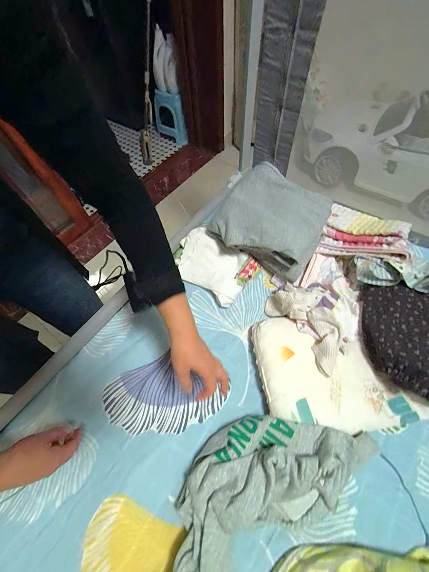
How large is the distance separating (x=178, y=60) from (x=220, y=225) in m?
1.574

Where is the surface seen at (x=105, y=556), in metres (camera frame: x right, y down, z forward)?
(-0.191, 0.472, 0.405)

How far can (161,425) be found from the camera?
49.6cm

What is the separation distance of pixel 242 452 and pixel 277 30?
89.0 cm

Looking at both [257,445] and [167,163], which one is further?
[167,163]

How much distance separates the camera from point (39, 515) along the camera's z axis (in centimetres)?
42.5

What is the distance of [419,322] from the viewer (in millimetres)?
468

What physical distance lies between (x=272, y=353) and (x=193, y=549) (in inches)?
13.48

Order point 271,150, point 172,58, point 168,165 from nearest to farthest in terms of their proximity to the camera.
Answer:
point 271,150 → point 172,58 → point 168,165

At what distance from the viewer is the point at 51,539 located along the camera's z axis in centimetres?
41.4

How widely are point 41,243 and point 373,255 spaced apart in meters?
0.722

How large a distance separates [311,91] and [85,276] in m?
2.019

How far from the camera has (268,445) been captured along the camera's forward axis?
422 mm

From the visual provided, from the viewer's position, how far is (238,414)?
50.7 cm

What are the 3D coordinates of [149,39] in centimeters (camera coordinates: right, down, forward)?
(-38.5, -146.3, 137.9)

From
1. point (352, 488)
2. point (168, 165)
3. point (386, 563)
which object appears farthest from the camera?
point (168, 165)

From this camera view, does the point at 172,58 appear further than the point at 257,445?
Yes

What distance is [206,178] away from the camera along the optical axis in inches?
66.08

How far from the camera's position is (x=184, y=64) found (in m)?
1.454

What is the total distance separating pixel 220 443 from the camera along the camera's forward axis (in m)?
0.446

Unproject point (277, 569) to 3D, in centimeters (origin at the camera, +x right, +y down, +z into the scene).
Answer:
(10.4, 46.7, 38.2)

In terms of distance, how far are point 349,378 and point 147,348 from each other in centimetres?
45.1

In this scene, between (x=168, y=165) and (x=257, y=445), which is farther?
(x=168, y=165)
